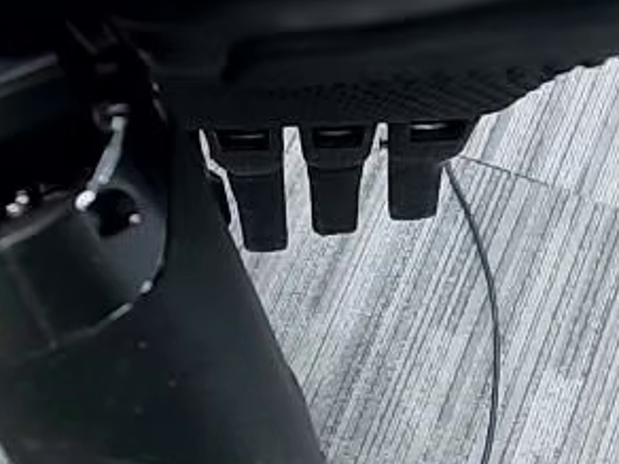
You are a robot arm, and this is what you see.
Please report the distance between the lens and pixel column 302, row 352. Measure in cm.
54.0 centimeters
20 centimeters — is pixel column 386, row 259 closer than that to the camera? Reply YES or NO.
NO
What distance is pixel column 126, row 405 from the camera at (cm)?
7.4 centimeters
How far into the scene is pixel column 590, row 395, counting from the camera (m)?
0.531 meters
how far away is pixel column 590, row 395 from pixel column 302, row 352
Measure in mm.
238 millimeters
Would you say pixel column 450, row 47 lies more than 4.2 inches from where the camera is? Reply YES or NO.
NO
